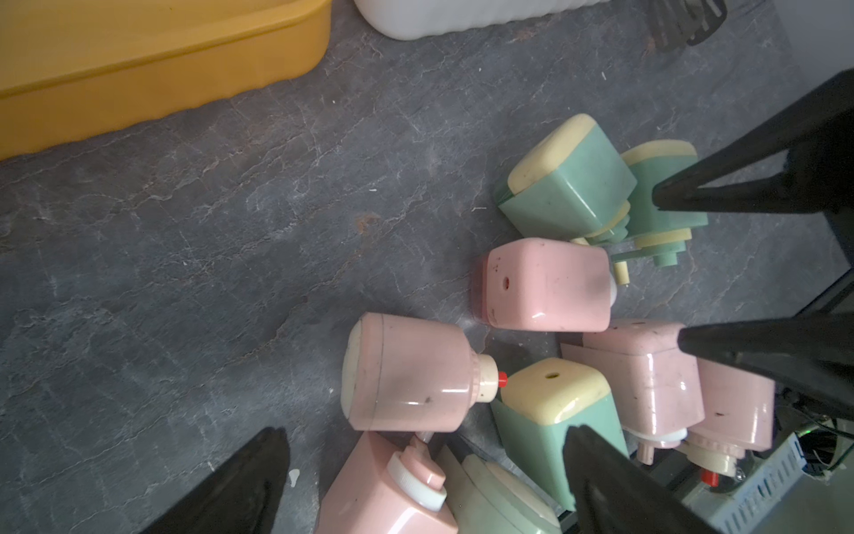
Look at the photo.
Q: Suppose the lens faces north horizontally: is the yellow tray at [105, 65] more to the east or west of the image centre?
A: West
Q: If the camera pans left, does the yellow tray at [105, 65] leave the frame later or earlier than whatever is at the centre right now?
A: Later
